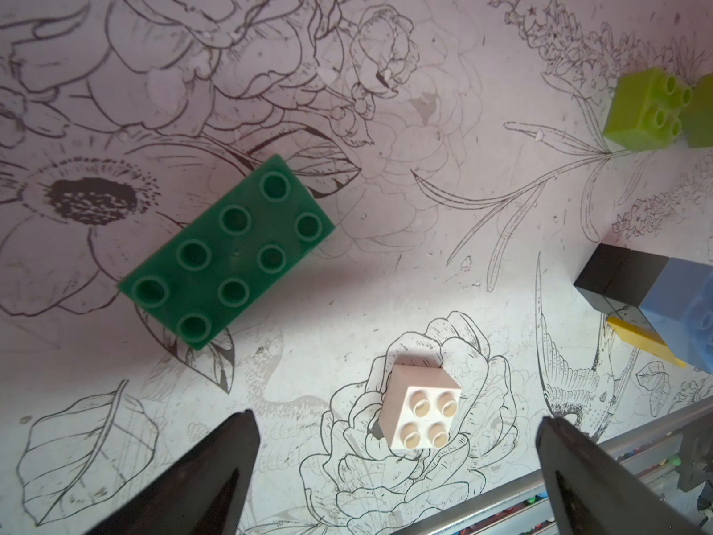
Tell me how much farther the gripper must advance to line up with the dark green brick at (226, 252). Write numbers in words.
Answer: Three centimetres.
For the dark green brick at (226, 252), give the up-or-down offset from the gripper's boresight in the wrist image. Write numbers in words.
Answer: Five centimetres up.
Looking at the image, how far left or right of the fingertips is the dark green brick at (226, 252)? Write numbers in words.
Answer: Six centimetres left.
